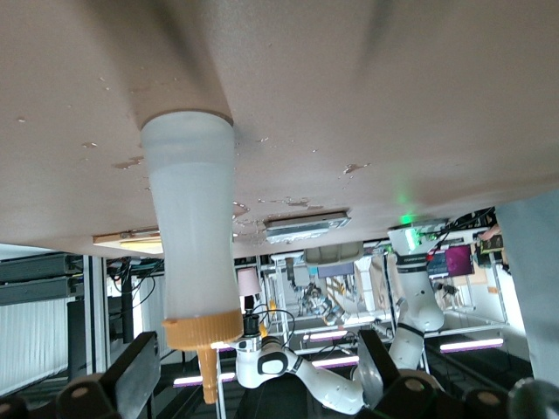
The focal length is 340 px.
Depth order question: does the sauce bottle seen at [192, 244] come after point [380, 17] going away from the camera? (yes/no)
yes
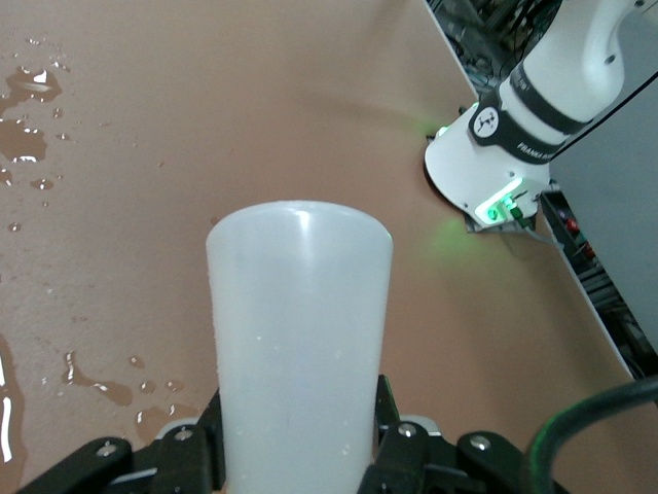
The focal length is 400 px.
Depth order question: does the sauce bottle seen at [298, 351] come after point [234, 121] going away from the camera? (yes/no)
no
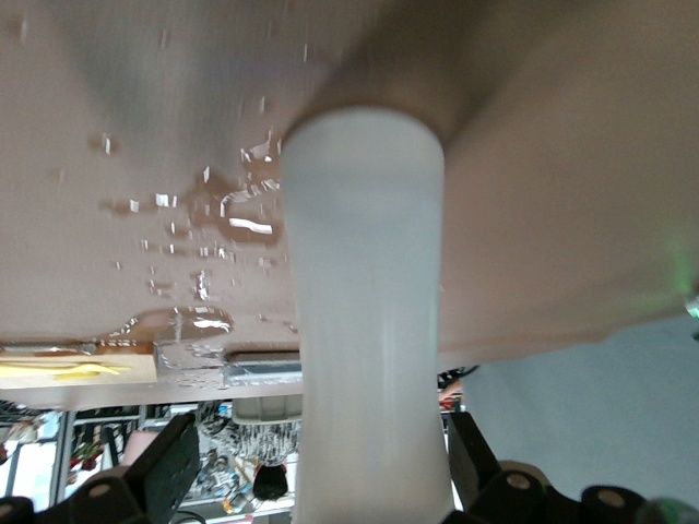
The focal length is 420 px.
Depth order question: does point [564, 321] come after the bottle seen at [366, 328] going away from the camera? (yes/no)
yes
